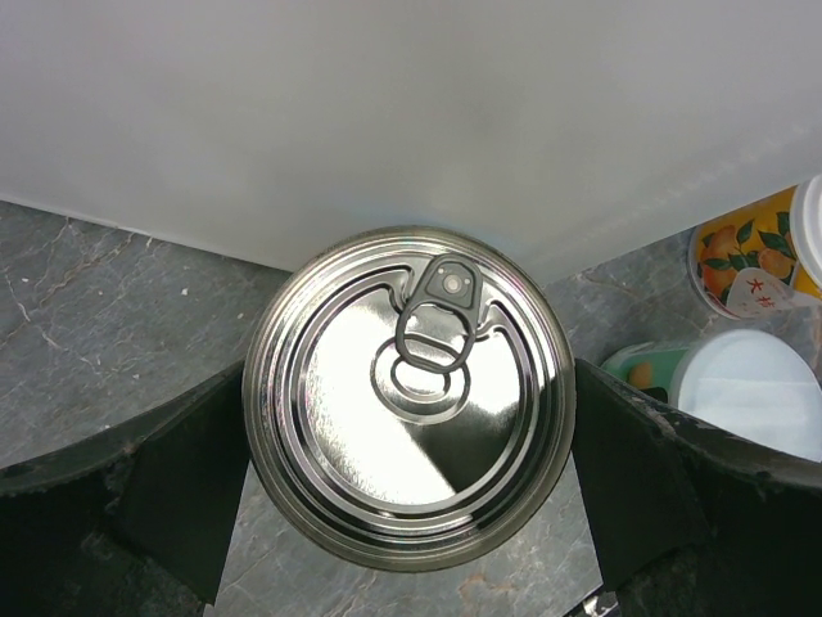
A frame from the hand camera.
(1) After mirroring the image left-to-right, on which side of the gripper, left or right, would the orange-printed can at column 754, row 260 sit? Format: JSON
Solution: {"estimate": "left"}
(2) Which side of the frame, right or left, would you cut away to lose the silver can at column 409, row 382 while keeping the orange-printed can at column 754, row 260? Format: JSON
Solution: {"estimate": "left"}
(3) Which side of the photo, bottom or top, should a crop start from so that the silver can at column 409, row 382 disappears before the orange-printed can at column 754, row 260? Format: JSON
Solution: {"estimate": "bottom"}
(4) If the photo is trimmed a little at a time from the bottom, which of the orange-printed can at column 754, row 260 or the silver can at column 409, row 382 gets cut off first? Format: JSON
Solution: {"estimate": "the silver can"}
